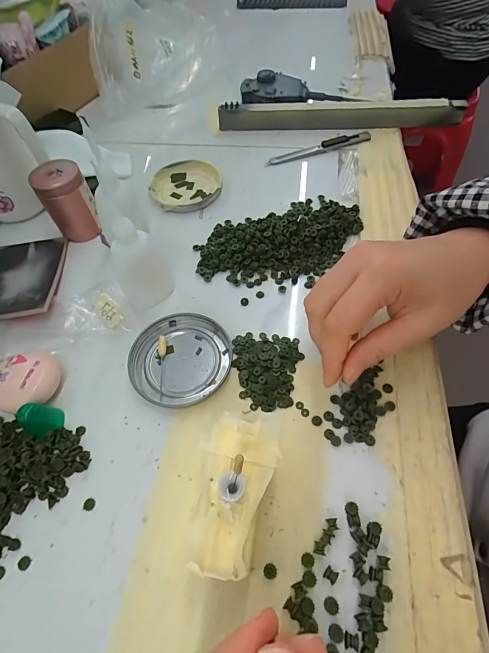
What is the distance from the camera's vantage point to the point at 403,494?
0.22m

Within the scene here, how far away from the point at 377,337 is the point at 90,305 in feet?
0.78

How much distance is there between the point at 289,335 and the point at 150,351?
11.5 cm

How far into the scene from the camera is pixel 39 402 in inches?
9.81

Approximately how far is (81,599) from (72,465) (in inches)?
2.95

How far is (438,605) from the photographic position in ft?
0.62

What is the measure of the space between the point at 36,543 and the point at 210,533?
0.385 feet

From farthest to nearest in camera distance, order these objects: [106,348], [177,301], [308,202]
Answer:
1. [308,202]
2. [177,301]
3. [106,348]

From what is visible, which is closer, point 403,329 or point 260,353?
point 403,329

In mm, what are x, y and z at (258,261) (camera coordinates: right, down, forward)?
(13, -60, 317)

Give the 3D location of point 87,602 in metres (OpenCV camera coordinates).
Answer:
(-0.090, 0.158, 0.198)

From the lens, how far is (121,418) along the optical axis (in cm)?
25.4

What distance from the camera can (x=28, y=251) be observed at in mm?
341

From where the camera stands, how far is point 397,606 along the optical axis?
190 mm

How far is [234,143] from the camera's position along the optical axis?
1.431ft

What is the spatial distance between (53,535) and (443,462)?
0.25 m

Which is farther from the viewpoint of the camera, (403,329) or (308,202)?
(308,202)

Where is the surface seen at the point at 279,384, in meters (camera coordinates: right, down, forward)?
(0.026, 0.043, 0.256)

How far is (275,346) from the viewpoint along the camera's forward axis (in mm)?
279

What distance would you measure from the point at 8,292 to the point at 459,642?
0.40 metres

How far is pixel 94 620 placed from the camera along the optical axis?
0.19 metres

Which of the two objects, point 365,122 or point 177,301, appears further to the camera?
point 365,122

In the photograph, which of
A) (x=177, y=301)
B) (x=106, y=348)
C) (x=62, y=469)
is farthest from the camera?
(x=177, y=301)
